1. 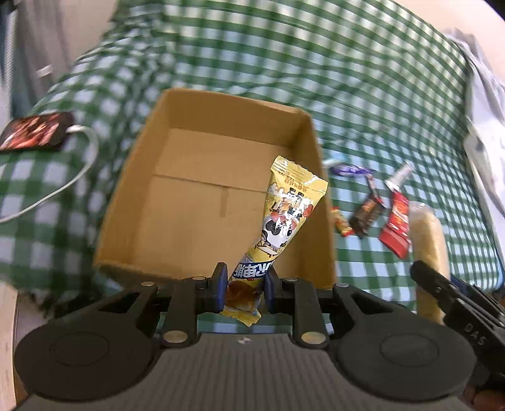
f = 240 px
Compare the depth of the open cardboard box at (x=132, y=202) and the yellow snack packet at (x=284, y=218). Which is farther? That's the open cardboard box.
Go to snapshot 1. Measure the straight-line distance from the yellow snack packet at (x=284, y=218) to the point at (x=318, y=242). 21.1 cm or so.
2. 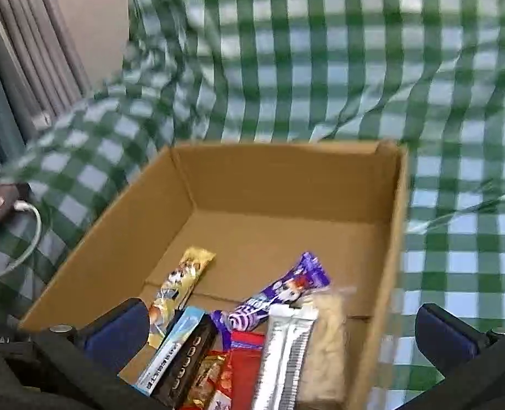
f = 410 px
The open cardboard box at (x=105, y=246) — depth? That's 40.1 cm.
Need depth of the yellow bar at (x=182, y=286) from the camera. I'd estimate 40.7 cm.
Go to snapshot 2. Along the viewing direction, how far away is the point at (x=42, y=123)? About 84.2 cm from the camera.
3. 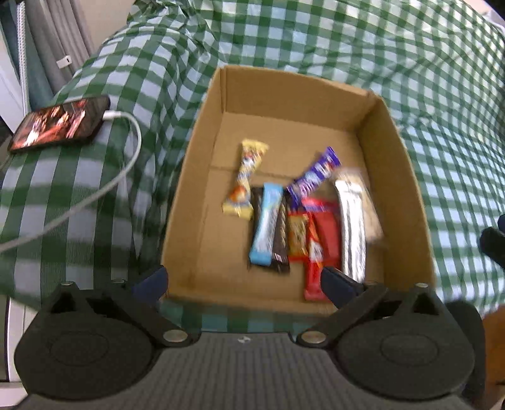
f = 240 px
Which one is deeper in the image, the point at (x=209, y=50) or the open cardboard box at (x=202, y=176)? That would be the point at (x=209, y=50).
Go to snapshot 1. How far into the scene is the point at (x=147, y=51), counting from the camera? 46.4 cm from the camera.
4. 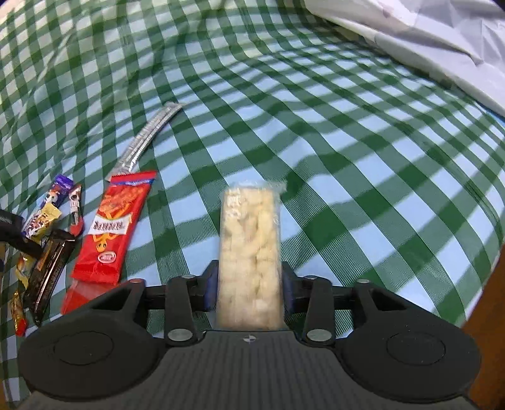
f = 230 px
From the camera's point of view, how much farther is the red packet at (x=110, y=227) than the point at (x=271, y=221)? 5.8 cm behind.
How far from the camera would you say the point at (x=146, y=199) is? Somewhere near 22.2 cm.
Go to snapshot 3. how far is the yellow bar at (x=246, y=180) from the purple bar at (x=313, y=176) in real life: It comes to 9.9 cm.
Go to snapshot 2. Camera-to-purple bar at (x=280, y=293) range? Looks like 37.2 cm.
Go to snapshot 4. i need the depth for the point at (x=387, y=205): I'd estimate 16.7 cm.
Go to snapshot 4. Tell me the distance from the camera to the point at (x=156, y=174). Depth: 24.3 cm.
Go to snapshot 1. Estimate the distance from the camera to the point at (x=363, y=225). 44.3 cm.
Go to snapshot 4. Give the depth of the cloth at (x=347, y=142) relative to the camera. Estimated at 21.9 cm.
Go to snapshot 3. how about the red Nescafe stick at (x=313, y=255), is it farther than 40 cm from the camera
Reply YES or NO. NO
